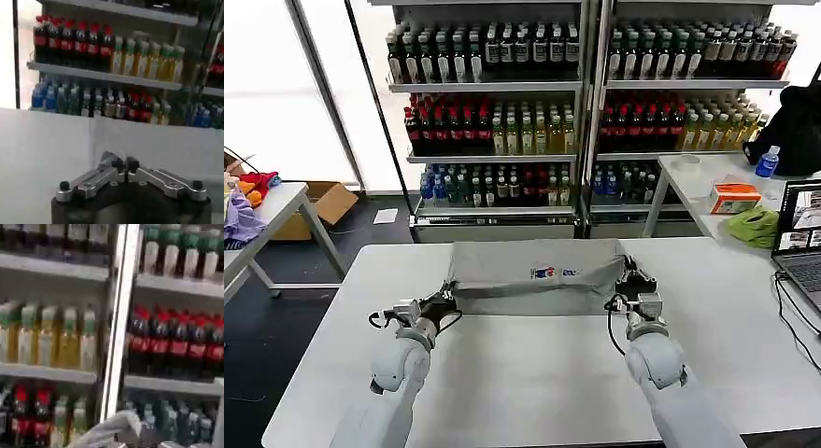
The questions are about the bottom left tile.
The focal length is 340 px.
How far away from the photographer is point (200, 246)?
1209 millimetres

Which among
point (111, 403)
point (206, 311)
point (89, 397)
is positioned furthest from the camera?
point (206, 311)

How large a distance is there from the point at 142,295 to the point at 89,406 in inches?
20.50

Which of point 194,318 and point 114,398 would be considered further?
point 194,318

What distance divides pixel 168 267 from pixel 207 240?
0.167m

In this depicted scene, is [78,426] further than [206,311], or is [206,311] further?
[206,311]

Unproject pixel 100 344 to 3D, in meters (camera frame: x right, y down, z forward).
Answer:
(-0.039, 0.032, 1.189)

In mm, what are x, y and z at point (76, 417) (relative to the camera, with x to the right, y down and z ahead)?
(-129, 295, 1199)

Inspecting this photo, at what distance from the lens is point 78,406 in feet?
4.110

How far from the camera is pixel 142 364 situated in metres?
1.221

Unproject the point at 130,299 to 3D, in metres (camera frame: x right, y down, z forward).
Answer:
(0.060, -0.113, 1.056)

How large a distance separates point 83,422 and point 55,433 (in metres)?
0.108

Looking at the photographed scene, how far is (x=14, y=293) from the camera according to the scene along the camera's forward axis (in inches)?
57.99

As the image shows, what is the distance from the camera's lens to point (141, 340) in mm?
1185

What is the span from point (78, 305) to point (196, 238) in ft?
1.914

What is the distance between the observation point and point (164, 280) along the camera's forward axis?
3.838ft

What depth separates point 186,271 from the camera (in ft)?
3.963

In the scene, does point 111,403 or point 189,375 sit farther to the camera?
point 189,375

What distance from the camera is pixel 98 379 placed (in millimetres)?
1127

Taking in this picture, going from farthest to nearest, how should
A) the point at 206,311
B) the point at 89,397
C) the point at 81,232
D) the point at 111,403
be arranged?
the point at 206,311
the point at 89,397
the point at 81,232
the point at 111,403

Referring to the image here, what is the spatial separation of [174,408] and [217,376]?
0.217 meters

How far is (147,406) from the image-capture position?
1336 millimetres

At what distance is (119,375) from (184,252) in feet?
1.642
